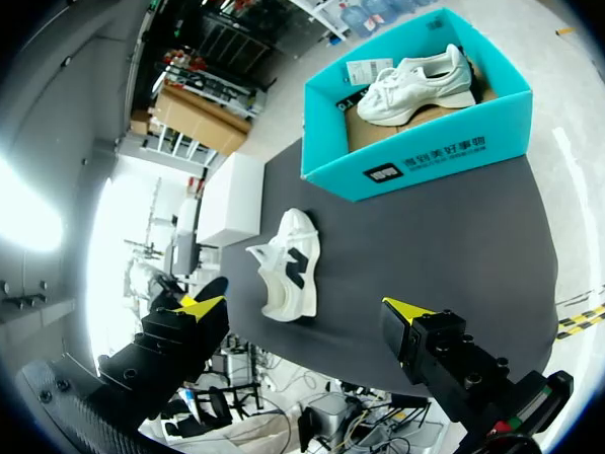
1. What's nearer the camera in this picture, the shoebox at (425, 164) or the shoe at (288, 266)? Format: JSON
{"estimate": "shoebox"}
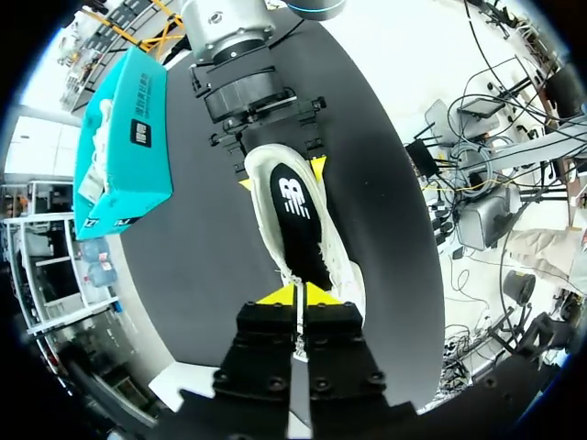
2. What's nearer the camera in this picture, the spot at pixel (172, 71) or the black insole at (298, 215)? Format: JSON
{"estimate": "black insole at (298, 215)"}
